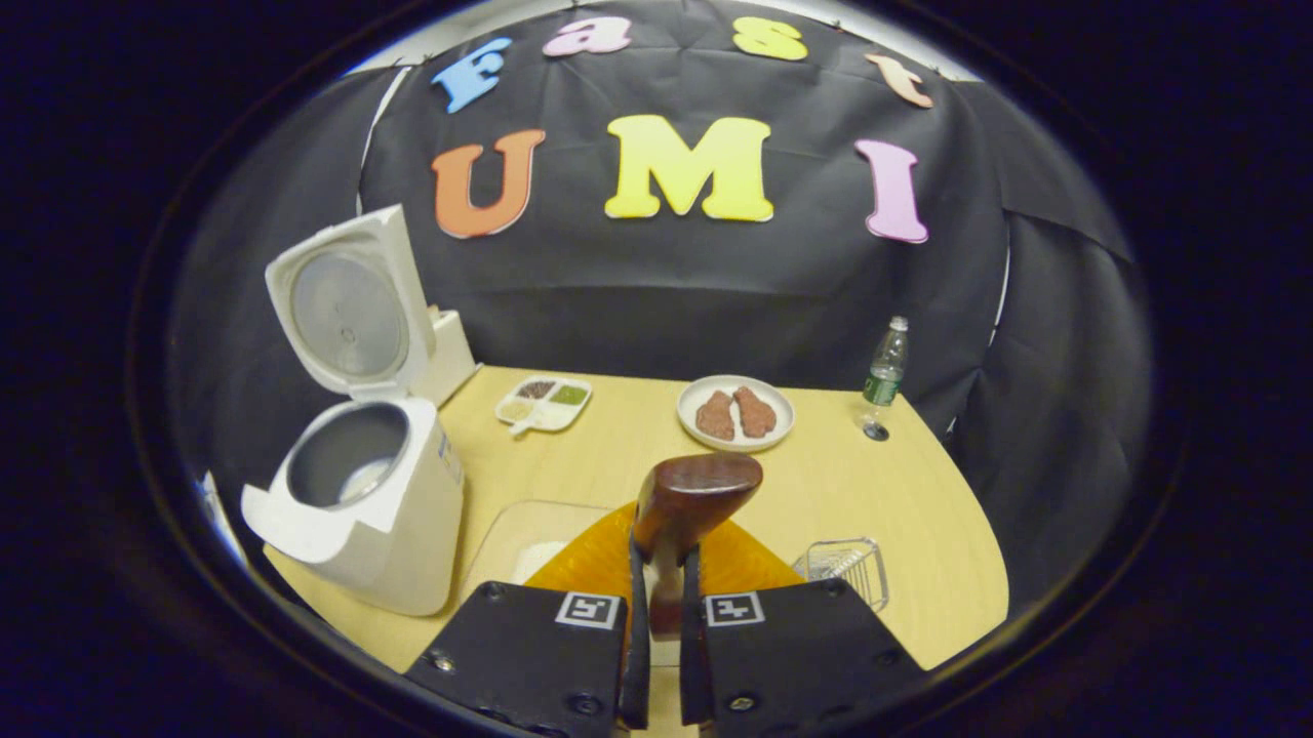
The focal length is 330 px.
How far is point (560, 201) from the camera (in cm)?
62.3
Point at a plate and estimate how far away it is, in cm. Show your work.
Location: (726, 382)
Endpoints: (678, 407), (794, 419)
Size in the image = sqrt((794 - 678)^2 + (419 - 407)^2) = 117 px
Physical size: about 20.6 cm
Distance from the camera = focal length * physical size / size in the image = 330 * 20.6 / 117 = 58.1 cm
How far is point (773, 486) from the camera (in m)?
0.414
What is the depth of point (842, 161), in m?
0.523
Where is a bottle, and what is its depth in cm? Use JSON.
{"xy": [890, 355], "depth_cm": 45.6}
